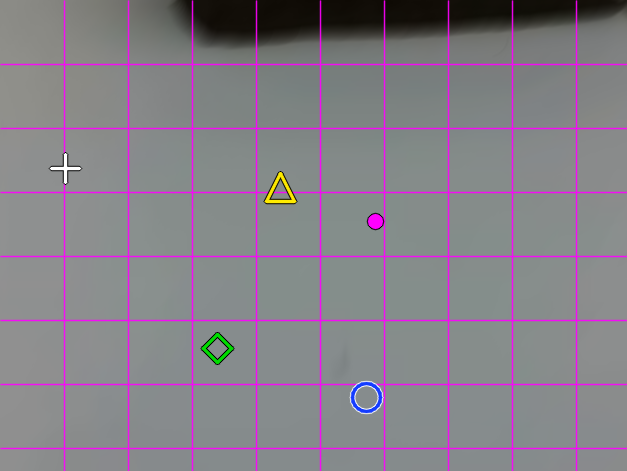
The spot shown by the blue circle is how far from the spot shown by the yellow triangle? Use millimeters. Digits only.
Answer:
112
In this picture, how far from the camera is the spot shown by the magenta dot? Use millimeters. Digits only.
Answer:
458
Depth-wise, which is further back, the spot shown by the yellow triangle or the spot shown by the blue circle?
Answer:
spot shown by the yellow triangle
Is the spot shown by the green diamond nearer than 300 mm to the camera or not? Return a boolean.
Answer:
False
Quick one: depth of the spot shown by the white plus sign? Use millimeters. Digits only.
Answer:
475
